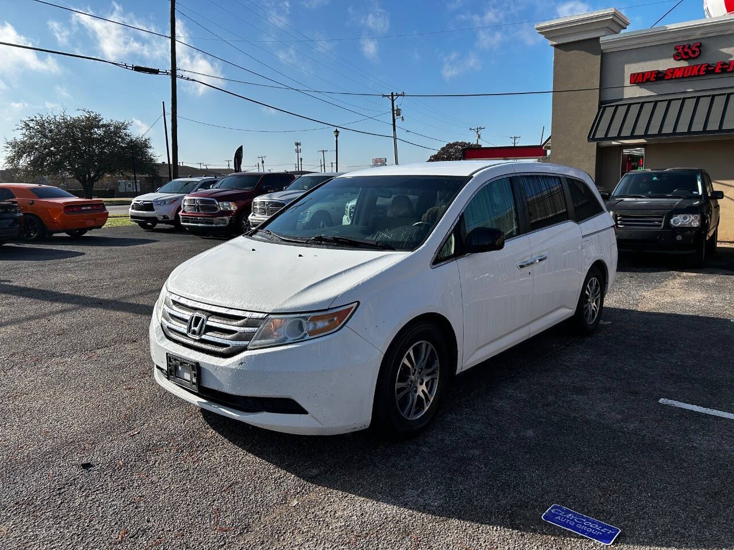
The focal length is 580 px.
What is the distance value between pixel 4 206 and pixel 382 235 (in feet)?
38.4

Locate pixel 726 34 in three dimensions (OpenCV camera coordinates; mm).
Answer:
(9818, -6564, 15695)

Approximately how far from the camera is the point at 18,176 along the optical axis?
2248 inches

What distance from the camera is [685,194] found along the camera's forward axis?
36.5 ft

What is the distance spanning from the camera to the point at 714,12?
17359mm

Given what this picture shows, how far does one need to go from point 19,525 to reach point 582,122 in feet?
60.9

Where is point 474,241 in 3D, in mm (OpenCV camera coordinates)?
(726, -226, 3883)

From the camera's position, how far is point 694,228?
33.2ft

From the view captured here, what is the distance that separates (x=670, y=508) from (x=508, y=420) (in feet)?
3.87

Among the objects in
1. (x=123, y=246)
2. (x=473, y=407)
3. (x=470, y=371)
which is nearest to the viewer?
(x=473, y=407)

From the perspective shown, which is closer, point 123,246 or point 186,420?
point 186,420

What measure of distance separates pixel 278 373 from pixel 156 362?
3.64 ft

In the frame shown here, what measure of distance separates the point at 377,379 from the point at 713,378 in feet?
10.5

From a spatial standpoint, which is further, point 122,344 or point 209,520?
point 122,344

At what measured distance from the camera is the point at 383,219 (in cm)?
427

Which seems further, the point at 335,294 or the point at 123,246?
the point at 123,246

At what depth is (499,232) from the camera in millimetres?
3941

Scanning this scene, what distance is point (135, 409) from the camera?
13.5ft

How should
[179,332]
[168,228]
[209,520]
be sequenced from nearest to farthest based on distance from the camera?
[209,520] → [179,332] → [168,228]

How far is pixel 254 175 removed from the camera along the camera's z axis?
17.0 meters

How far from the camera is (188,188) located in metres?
19.2

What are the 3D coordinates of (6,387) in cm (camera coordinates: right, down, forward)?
(-285, 89, 455)

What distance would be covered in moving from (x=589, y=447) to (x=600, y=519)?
781 mm
